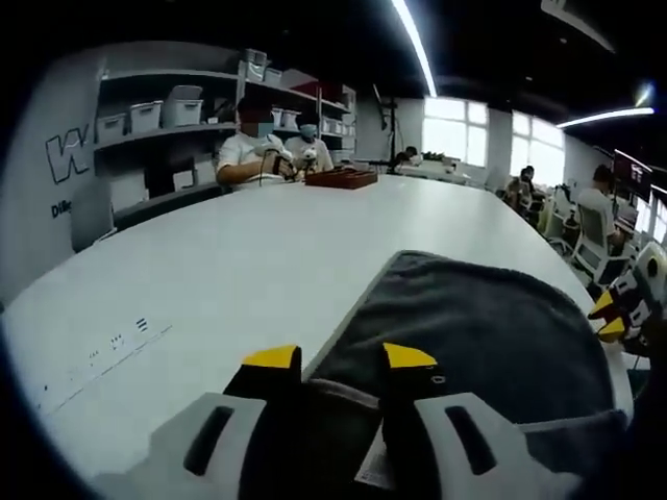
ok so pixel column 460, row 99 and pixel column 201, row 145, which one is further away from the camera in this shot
pixel column 460, row 99
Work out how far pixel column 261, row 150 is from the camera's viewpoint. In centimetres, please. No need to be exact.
114 cm
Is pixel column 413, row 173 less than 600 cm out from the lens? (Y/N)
Y
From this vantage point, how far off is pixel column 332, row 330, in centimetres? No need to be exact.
19 cm
